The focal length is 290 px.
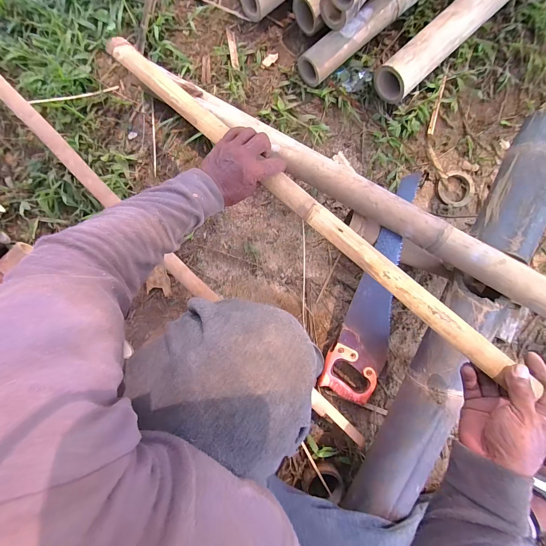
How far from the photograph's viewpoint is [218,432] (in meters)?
0.183

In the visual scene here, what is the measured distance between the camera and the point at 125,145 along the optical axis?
62.6 centimetres

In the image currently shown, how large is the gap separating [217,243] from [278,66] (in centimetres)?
41.9

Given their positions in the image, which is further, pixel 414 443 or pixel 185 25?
pixel 185 25

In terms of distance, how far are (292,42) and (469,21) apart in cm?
36.6

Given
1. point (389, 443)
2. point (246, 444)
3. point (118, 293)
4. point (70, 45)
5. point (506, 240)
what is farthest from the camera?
point (70, 45)

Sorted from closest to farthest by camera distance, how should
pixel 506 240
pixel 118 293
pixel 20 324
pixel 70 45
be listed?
pixel 20 324, pixel 118 293, pixel 506 240, pixel 70 45

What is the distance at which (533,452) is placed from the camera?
11.88 inches

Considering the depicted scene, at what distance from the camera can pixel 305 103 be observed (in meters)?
0.647

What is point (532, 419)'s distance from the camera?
1.020 ft

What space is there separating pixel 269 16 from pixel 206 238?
519 millimetres

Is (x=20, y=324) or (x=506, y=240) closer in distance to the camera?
(x=20, y=324)

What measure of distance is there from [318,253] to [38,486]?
0.574 metres

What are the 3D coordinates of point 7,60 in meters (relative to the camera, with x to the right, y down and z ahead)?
(-0.543, -0.434, 0.596)

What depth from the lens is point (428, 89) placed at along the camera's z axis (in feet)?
2.186

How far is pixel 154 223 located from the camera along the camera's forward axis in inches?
13.21

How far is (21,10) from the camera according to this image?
579mm

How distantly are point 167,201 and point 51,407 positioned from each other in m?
0.281

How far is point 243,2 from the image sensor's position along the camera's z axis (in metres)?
0.622

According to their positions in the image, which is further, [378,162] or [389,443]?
[378,162]

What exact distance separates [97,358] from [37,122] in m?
0.563

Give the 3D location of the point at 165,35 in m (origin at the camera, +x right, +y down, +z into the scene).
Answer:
(-0.230, -0.509, 0.624)

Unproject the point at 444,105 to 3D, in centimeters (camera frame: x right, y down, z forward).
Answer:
(39.4, -38.3, 66.9)
